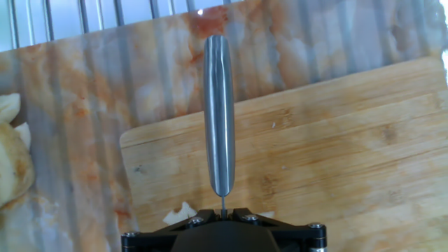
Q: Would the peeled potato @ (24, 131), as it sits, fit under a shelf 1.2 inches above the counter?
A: yes
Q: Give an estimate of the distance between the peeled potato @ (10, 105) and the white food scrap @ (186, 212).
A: 8.6 inches
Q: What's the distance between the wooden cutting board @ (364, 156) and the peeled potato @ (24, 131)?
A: 13.9 inches
